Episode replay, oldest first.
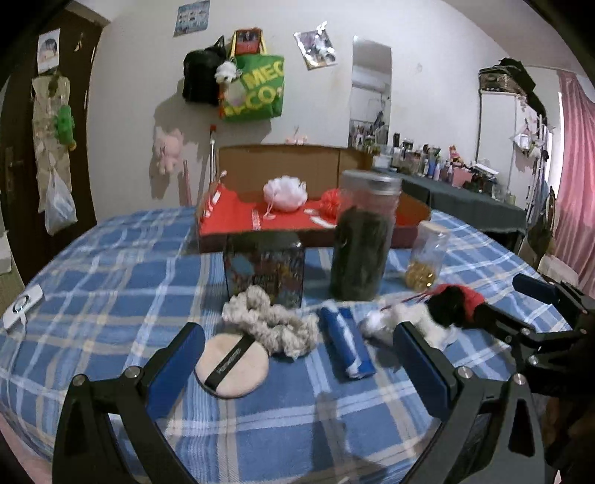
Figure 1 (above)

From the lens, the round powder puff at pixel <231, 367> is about 14.0 cm away.
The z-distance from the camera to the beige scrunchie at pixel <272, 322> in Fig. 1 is 17.5 cm.
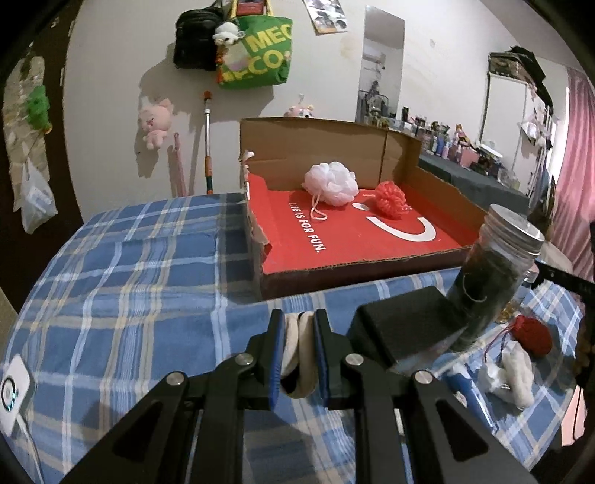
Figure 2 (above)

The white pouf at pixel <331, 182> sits 32.9 cm from the camera.
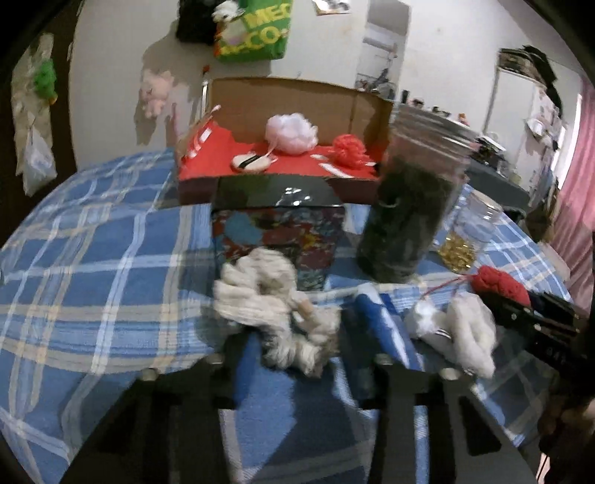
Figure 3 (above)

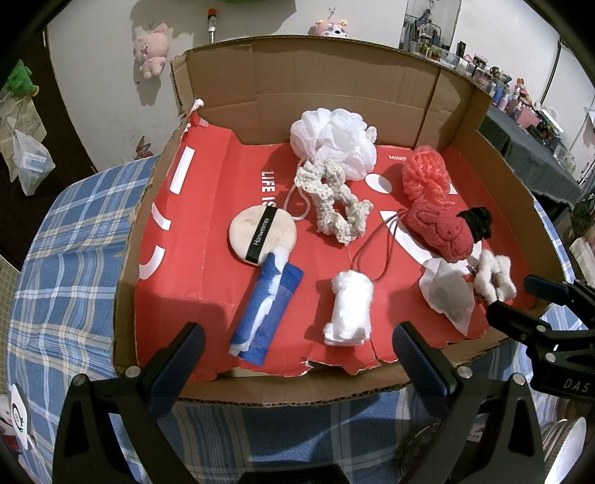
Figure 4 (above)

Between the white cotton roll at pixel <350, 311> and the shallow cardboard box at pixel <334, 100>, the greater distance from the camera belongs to the shallow cardboard box.
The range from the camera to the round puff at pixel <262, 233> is 17.3 cm.
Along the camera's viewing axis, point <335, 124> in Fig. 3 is 40.4 cm out.
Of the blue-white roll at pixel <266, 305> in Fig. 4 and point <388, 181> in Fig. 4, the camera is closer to the blue-white roll at pixel <266, 305> in Fig. 4.
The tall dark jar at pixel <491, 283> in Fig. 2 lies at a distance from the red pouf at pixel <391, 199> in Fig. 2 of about 24.8 cm.
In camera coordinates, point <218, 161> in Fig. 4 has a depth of 20.2 cm.
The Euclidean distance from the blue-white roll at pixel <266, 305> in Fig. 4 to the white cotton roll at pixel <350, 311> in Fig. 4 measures 5.2 cm.
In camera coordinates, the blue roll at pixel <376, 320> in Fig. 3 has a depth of 12.4 cm.
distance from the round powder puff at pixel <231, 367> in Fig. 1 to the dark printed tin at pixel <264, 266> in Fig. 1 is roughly 8.5 cm
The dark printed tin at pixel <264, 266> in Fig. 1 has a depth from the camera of 18.6 cm.
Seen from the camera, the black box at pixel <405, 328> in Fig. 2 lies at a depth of 10.9 cm.
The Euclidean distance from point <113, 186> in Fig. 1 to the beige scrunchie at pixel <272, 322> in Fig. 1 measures 157.5 cm.
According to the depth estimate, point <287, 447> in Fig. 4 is 11.1 cm from the camera.
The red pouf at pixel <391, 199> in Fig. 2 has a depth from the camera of 34.5 cm.
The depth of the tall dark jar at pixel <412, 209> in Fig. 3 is 12.9 cm.
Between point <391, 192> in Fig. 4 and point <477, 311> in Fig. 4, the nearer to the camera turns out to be point <477, 311> in Fig. 4.
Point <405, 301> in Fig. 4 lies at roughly 16.1 cm from the camera.
